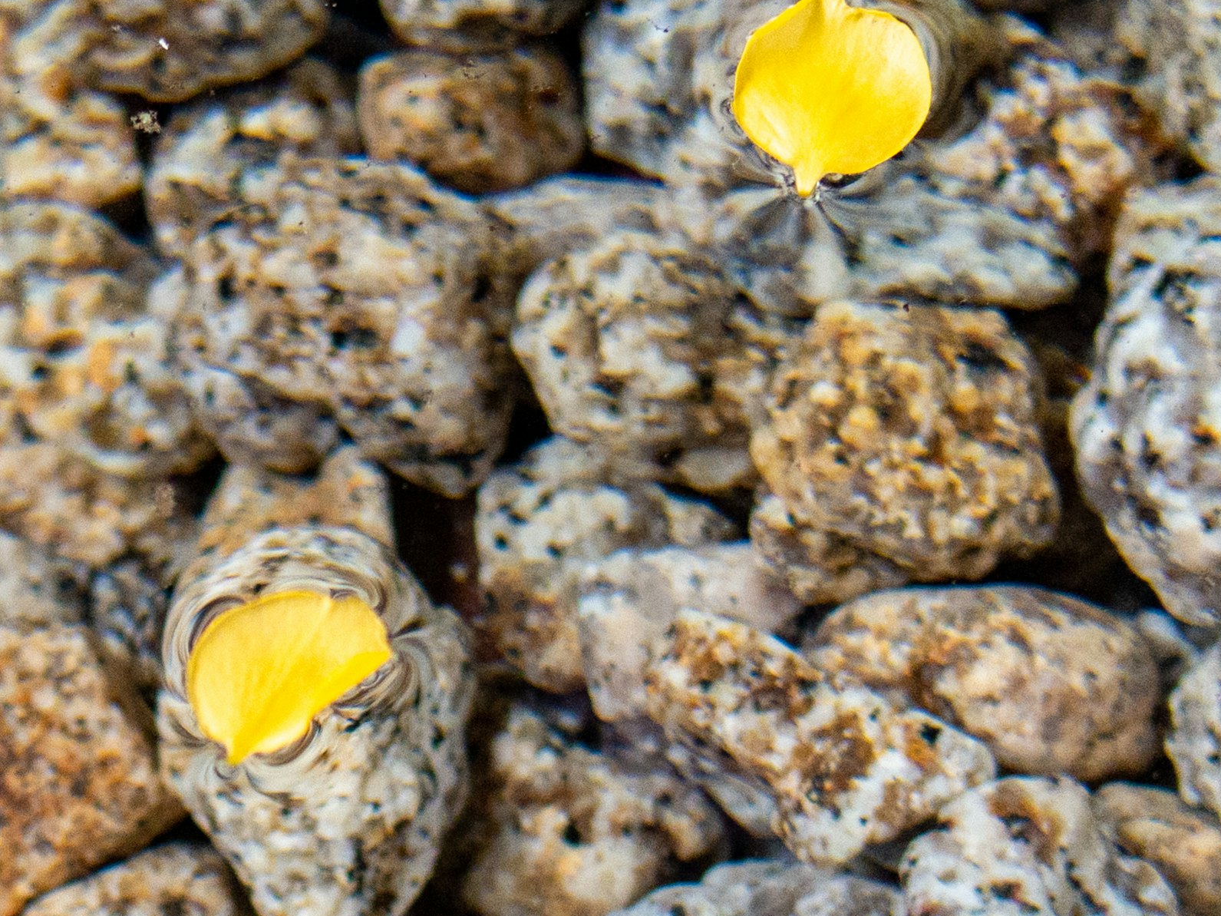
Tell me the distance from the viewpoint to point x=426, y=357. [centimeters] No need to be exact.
Approximately 35 cm.
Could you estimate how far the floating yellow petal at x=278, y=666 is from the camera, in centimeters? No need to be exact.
Approximately 33 cm.
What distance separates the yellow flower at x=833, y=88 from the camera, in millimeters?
Approximately 345 mm.
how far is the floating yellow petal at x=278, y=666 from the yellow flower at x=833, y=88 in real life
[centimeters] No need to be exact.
Approximately 9 cm.
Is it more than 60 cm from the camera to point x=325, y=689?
No.
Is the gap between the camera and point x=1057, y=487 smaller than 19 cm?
No.
